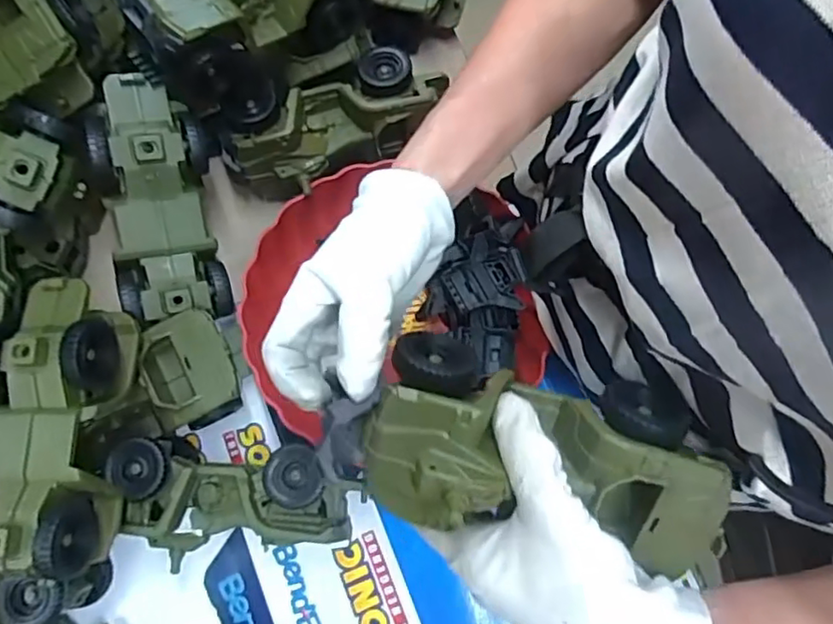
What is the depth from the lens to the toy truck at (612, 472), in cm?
31.1
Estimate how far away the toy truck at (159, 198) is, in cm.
48.5
